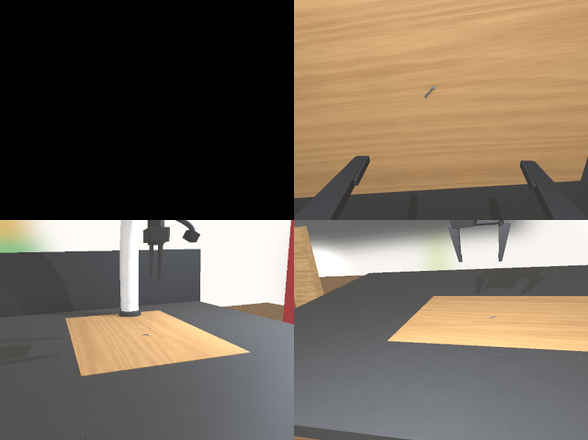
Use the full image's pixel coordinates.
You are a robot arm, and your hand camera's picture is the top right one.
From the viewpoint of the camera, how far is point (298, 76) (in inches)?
11.07

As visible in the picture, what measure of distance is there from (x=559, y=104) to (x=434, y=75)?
185 millimetres

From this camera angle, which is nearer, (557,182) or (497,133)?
(497,133)

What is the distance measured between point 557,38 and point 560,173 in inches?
9.57

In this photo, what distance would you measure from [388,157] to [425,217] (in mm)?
185

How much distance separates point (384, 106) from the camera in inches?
11.83

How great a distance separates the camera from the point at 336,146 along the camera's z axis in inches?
13.51

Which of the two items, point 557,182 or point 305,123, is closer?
point 305,123

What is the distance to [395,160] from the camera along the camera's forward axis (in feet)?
1.16

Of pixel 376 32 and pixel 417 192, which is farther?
pixel 417 192

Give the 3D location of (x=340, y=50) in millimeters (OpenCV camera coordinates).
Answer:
(-132, -78, 261)

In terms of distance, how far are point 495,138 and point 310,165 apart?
33.9cm

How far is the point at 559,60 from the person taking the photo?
25.6 centimetres

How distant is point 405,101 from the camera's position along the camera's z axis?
0.29 m

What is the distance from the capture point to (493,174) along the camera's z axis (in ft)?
1.19

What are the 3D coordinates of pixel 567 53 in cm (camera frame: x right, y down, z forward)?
(16.0, -7.2, 25.1)

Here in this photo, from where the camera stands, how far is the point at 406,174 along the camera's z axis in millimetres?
372
